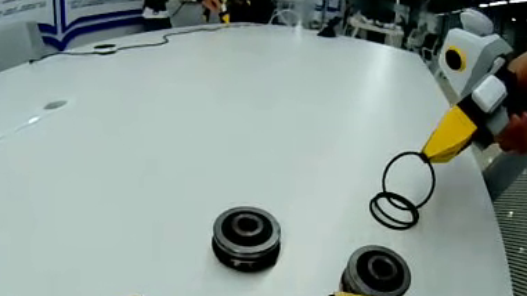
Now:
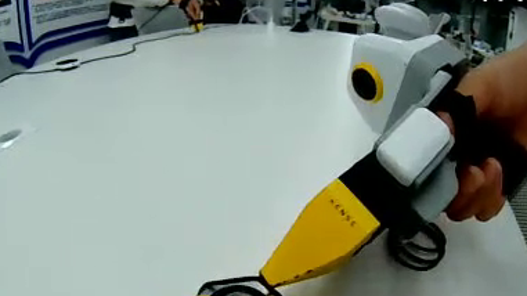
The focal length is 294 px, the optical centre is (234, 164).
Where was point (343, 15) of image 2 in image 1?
[372, 24]
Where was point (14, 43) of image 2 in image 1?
[48, 25]
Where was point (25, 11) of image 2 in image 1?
out of view
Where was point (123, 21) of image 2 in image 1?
[157, 13]
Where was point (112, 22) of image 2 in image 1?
[147, 13]
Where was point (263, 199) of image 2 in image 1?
[275, 165]
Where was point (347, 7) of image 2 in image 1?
[377, 16]
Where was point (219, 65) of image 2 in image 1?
[247, 61]
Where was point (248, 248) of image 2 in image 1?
[259, 196]
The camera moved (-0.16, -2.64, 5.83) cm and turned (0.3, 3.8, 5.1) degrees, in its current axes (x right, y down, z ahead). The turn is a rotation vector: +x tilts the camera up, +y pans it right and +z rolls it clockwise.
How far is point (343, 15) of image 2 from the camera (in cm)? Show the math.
Match in image 1: (372, 24)
Lens distortion: too large to triangulate
Depth ~ 471.7 cm
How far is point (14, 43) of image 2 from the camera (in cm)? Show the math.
Match in image 1: (48, 25)
Lens distortion: too large to triangulate
Depth ~ 151.3 cm
